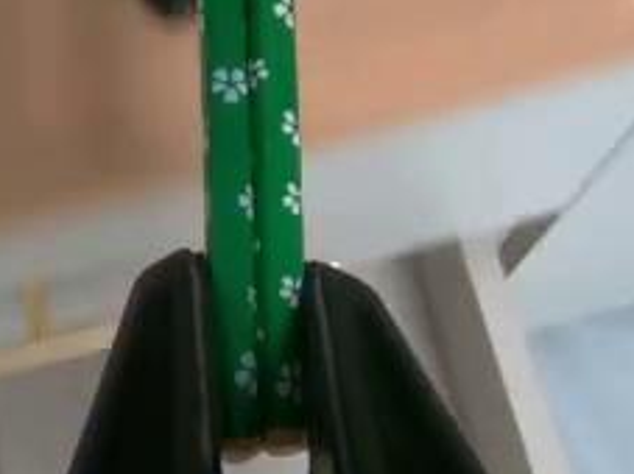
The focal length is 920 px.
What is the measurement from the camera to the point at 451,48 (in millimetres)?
267

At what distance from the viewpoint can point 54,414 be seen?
617 millimetres

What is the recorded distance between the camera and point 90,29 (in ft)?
0.878

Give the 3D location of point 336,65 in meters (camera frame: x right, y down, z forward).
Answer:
(0.004, -0.047, 0.264)

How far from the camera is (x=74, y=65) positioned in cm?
26.4

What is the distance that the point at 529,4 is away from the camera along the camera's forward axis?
10.68 inches

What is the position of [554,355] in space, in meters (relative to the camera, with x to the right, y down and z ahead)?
(0.244, 0.127, 0.998)

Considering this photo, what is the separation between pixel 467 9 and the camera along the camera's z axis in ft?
0.888

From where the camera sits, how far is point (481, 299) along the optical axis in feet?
1.713

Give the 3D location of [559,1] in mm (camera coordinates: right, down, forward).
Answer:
(65, -65, 272)

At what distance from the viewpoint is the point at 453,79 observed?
0.264 metres

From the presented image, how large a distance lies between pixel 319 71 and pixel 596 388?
80.6cm

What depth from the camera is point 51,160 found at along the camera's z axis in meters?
0.254
